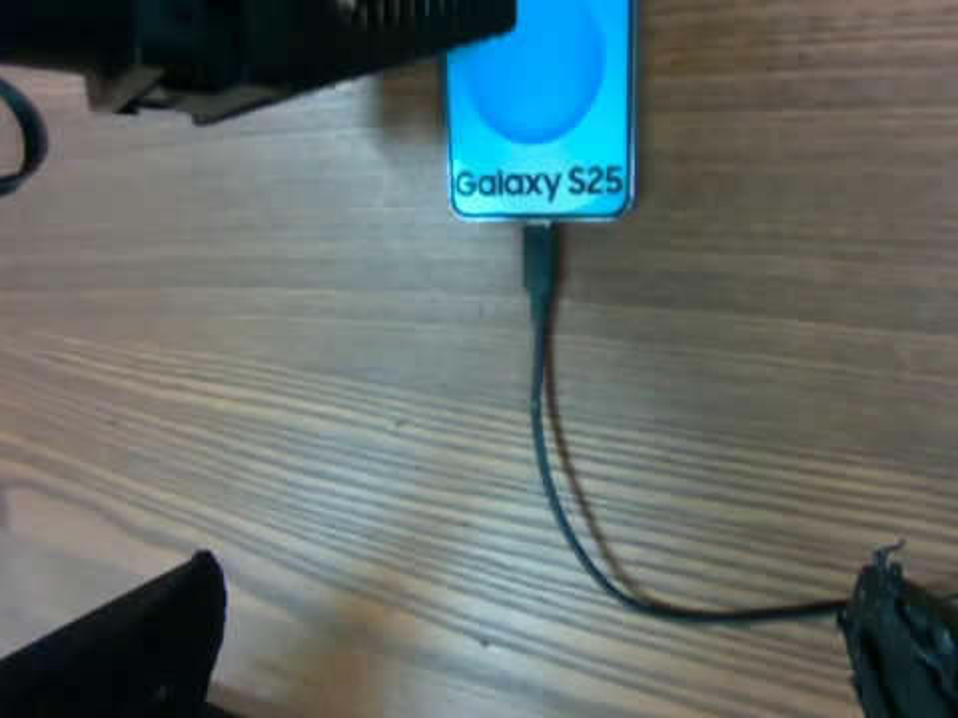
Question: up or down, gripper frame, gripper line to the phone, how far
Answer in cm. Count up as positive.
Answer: 6.5

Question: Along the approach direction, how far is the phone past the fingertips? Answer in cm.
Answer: 16.0

